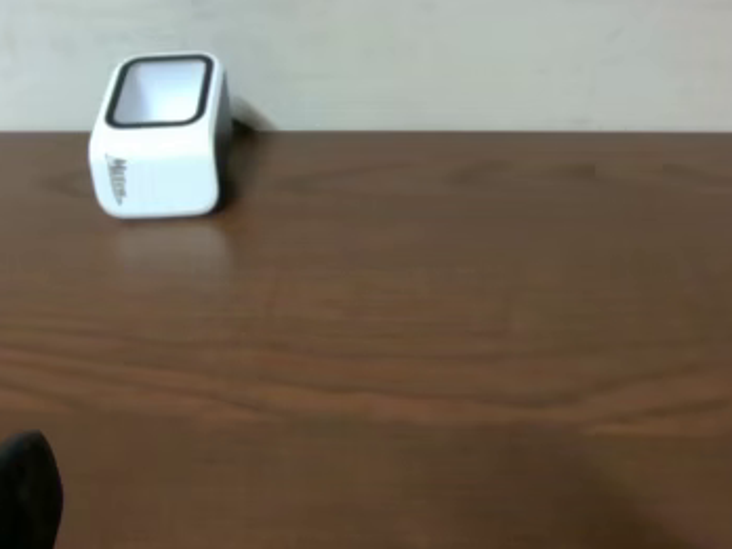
From where the picture was taken, the spot at (224,514) is about 289 mm away.
The camera sees the spot at (505,26) at a depth of 541 mm.
The z-distance from the camera to the spot at (709,131) is 574 mm.
The distance from the spot at (116,251) to the spot at (518,310) is 269 mm.
The spot at (116,251) lies at roughly 466 mm from the camera.
The distance separating the spot at (690,470) and the spot at (709,131) is roughly 386 mm.
